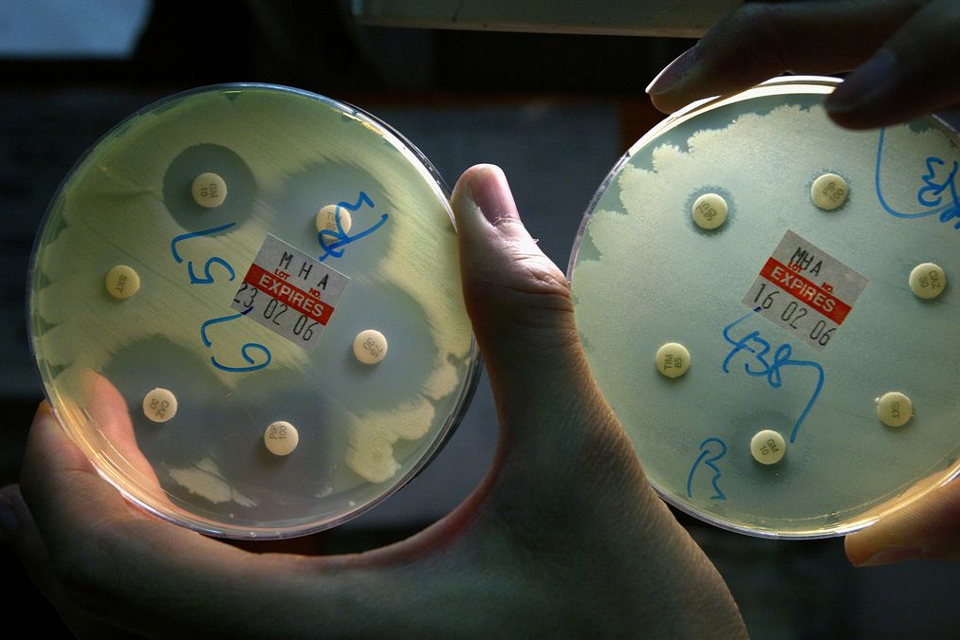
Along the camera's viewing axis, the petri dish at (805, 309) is 0.220 m out.
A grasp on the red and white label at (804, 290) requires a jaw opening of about 0.019 m.
